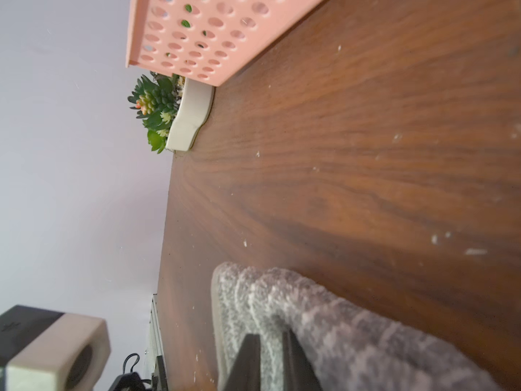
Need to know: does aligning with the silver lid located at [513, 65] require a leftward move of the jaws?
Not in view.

Compute the lateral displacement of the black-and-white block located at [29, 364] from the center of the fingertips.
Left by 0.095 m.

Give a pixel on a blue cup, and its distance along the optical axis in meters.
Not in view.

